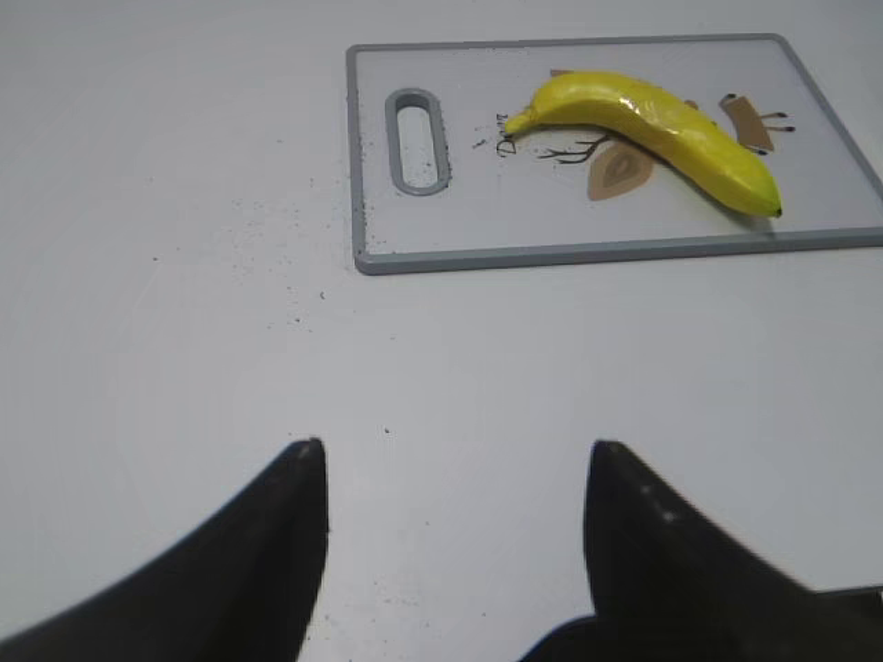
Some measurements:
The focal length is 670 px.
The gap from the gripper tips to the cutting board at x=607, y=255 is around 33cm.
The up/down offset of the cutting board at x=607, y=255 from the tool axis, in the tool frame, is 4cm down.
